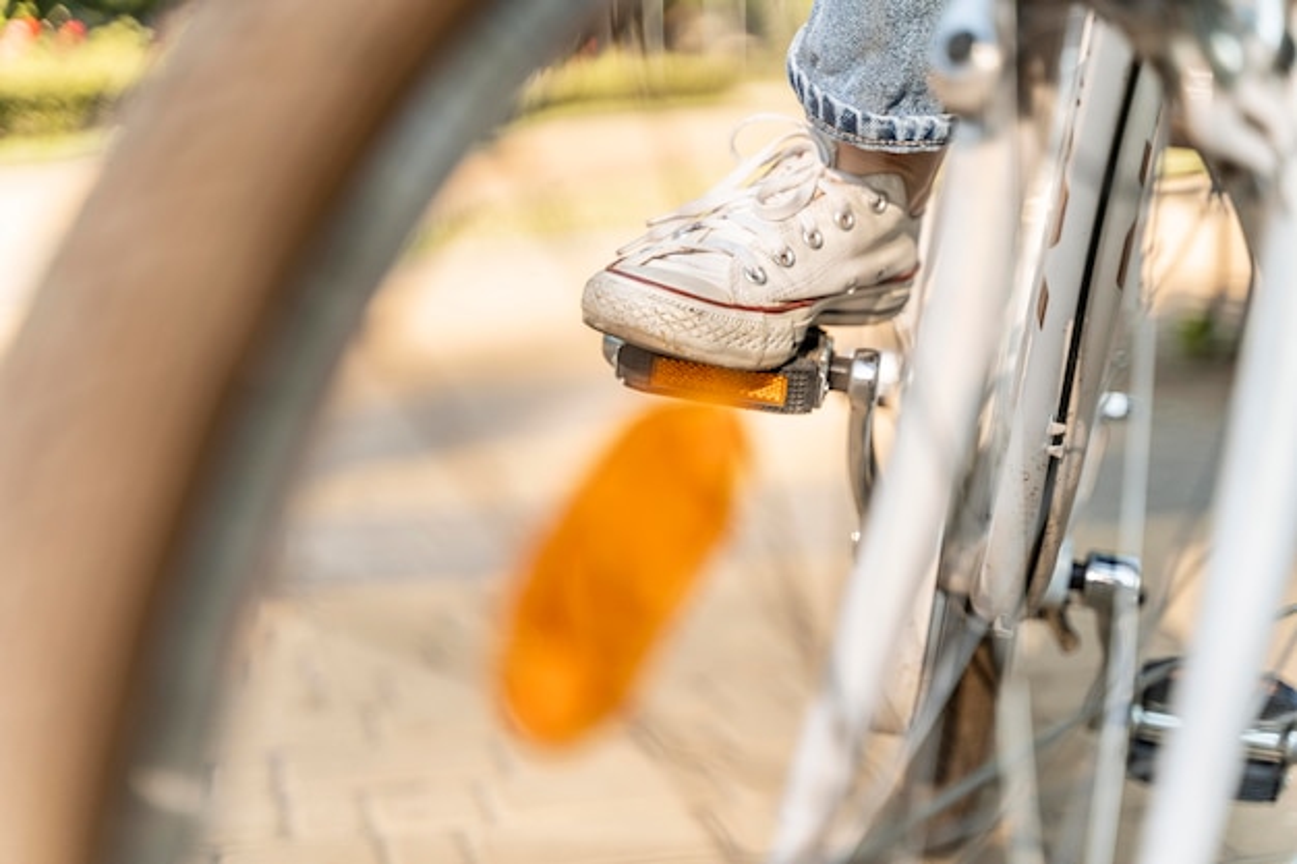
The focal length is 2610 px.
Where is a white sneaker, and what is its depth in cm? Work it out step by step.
Pixel: (761, 260)
Opposite edges: (587, 322), (906, 210)
Size in pixels = sqrt((906 - 587)^2 + (322 - 210)^2) = 338 px
Real size ≈ 19.5 cm
Distance from the camera = focal length * real size / size in pixels = 2610 * 19.5 / 338 = 150.6 cm
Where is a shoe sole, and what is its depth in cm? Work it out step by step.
Pixel: (726, 322)
Opposite edges: (585, 318), (904, 305)
Size in pixels = sqrt((904 - 585)^2 + (318 - 305)^2) = 319 px
Real size ≈ 18.3 cm
Distance from the camera = focal length * real size / size in pixels = 2610 * 18.3 / 319 = 149.7 cm
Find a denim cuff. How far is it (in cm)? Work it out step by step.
Pixel: (869, 121)
Opposite edges: (794, 92), (943, 146)
Size in pixels = sqrt((943 - 794)^2 + (146 - 92)^2) = 158 px
Real size ≈ 9.2 cm
Distance from the camera = focal length * real size / size in pixels = 2610 * 9.2 / 158 = 152.0 cm
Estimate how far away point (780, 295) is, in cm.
151.1
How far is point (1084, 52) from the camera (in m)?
1.435
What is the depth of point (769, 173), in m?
1.532
